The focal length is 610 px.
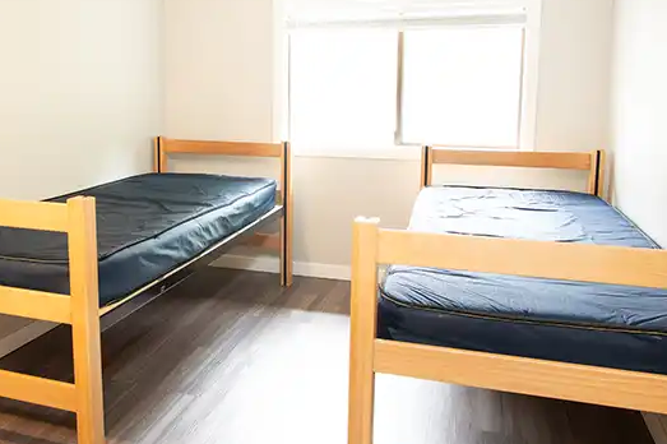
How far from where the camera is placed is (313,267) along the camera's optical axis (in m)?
3.99

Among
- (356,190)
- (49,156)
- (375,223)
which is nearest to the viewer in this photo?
(375,223)

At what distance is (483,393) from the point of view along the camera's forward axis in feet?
8.59

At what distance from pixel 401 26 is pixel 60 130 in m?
2.03

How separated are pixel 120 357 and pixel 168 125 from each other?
1791 millimetres

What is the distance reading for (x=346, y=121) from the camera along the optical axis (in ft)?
12.7

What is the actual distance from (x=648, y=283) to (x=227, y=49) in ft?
9.92

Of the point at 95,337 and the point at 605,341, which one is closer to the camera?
the point at 605,341

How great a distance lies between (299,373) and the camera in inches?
105

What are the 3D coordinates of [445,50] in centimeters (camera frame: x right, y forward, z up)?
(66, 365, 102)

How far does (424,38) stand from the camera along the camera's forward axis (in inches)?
144

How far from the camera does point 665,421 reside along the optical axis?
7.24ft

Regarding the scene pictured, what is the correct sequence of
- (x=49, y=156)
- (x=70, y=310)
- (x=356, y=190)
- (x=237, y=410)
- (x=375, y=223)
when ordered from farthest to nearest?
(x=356, y=190) → (x=49, y=156) → (x=237, y=410) → (x=70, y=310) → (x=375, y=223)

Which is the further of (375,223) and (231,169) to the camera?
(231,169)

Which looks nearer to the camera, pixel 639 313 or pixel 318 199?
pixel 639 313

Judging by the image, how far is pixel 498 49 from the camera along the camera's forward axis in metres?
3.59

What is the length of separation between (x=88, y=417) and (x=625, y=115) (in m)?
2.61

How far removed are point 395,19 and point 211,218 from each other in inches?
69.5

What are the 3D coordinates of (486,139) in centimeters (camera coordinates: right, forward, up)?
(89, 369, 49)

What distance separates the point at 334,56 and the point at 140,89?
4.07 ft

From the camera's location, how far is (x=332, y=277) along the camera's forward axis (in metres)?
3.98

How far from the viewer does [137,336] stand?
9.78 feet

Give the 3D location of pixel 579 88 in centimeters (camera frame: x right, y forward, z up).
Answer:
(131, 340, 73)
